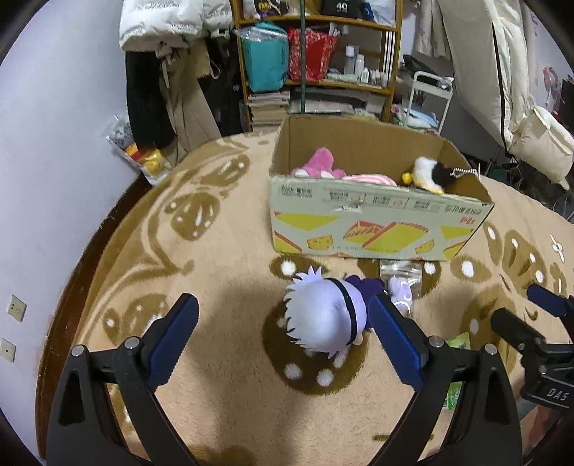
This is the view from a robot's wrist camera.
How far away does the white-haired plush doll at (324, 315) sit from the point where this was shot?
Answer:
17.2cm, roughly.
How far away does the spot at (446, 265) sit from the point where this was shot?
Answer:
24.3cm, roughly.
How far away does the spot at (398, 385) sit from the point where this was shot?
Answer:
16.5cm, roughly.
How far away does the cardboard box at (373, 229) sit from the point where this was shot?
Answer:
20.7cm, roughly.
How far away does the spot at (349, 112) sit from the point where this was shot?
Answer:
92.3cm, roughly.
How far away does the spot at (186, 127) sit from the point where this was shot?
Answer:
88.8cm, roughly.
